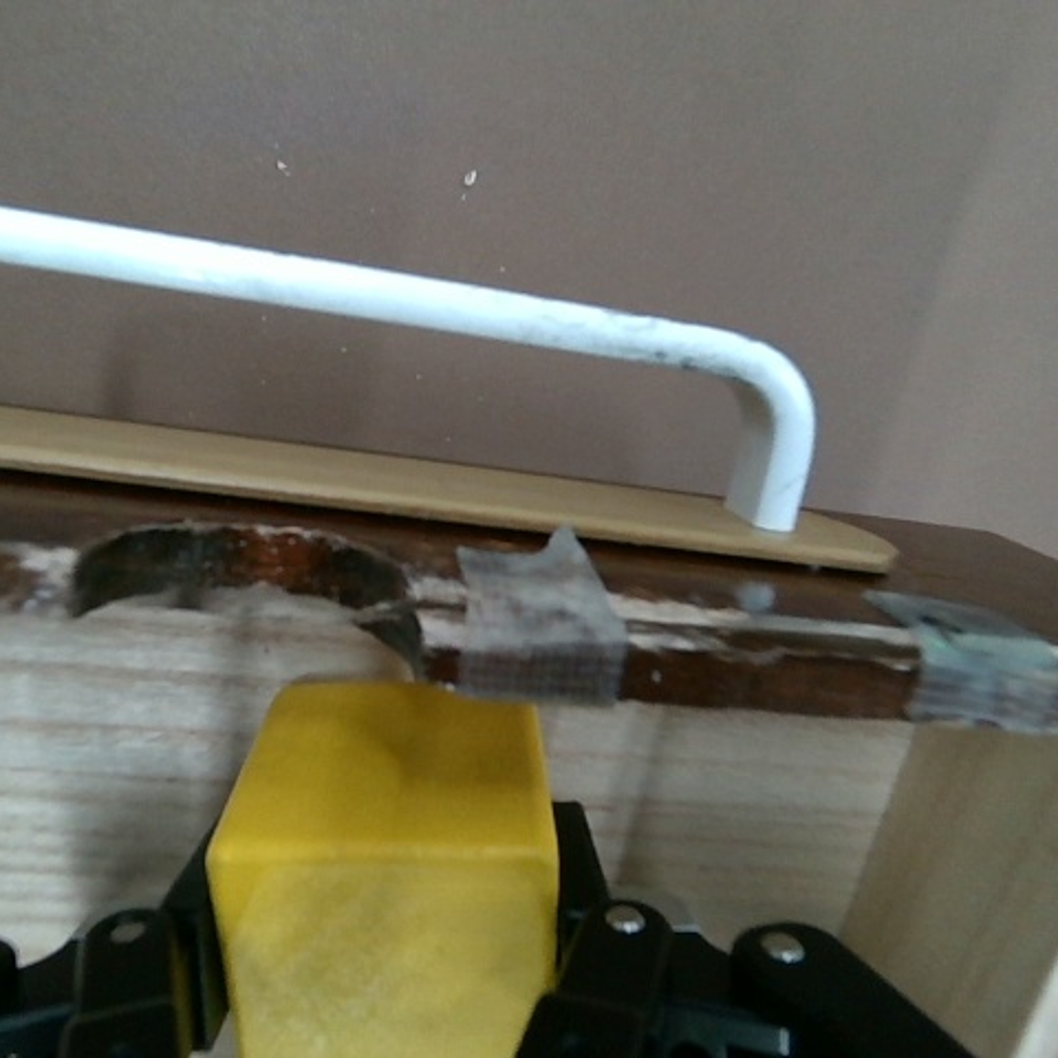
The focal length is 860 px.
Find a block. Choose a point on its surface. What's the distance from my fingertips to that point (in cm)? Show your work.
Where the fingertips would meet: at (401, 843), depth ≈ 16.4 cm
Block: at (386, 860), depth ≈ 11.2 cm
Forward = object depth - fingertip depth = 11.2 - 16.4 = -5.2 cm
Right of the fingertips ≈ 0.2 cm
Down from the fingertips ≈ -1.7 cm
Total distance = √(forward² + right² + down²) = √((-5.2)² + 0.2² + (-1.7)²) = 5.5 cm
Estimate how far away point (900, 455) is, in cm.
30.1
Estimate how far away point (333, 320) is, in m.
0.26
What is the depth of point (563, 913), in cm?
12.0
